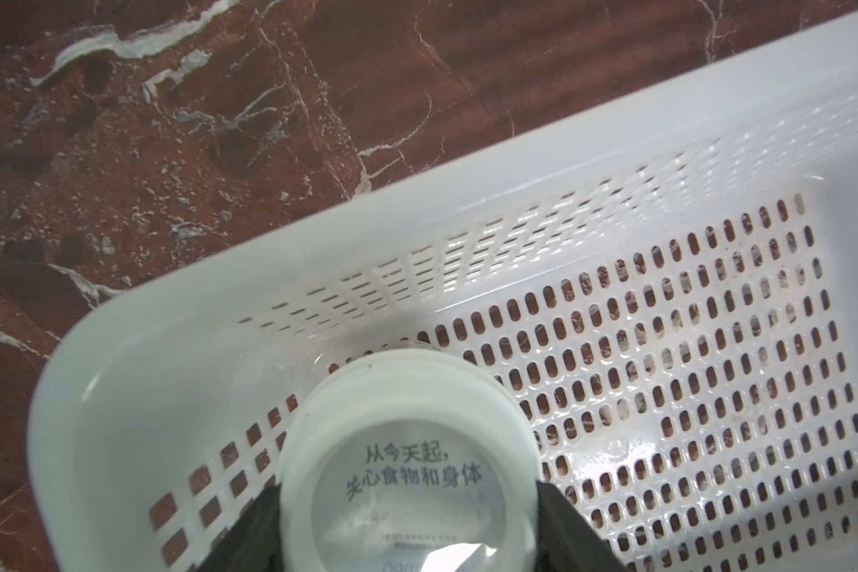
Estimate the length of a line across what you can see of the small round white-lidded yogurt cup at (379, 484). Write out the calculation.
Actual span ≈ 6.0 cm
Opposite edges: (279, 484), (537, 484)
Apparent span = 537 - 279 = 258 px
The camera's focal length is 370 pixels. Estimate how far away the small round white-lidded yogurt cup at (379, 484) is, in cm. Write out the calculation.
Distance from the camera = focal length * actual span / apparent span = 370 * 6.0 / 258 = 8.6 cm
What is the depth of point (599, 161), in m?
0.089
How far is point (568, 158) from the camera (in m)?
0.086
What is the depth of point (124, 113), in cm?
18.6
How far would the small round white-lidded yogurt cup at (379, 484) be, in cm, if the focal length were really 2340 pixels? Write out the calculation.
Distance from the camera = focal length * actual span / apparent span = 2340 * 6.0 / 258 = 54.4 cm
